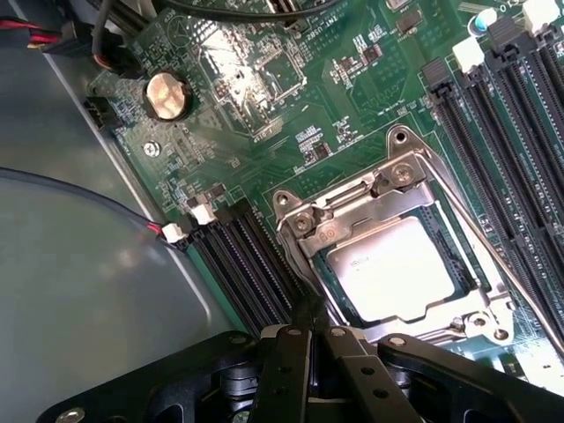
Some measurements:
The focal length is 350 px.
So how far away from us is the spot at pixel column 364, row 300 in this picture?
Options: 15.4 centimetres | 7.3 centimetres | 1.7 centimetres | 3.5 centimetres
15.4 centimetres
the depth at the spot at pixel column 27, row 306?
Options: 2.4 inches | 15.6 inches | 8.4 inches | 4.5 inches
4.5 inches
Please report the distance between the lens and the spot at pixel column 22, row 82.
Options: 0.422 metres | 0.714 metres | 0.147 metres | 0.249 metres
0.147 metres
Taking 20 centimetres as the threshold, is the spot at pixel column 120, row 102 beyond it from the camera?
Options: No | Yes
No
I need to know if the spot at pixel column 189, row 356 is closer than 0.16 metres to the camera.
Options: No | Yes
Yes
